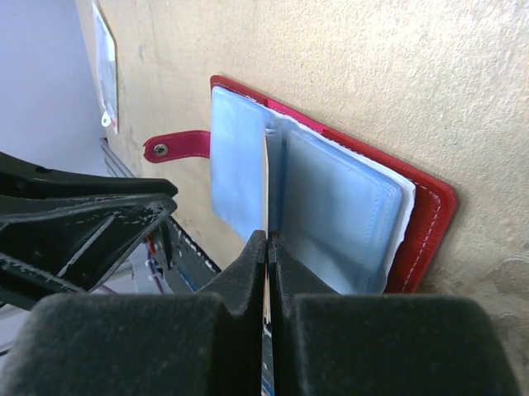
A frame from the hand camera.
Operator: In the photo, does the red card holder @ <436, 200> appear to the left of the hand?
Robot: no
